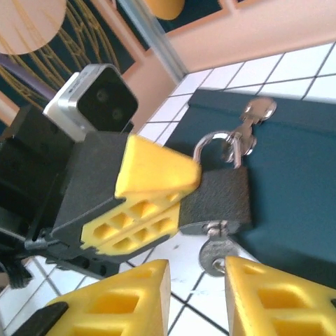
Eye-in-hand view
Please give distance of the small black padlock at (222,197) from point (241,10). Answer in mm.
601 mm.
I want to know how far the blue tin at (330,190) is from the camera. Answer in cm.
10 cm.
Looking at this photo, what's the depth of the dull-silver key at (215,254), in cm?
11 cm.
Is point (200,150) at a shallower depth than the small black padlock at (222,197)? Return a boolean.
False
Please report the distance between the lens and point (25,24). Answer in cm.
62 cm.
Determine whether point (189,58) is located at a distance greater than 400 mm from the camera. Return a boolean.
True
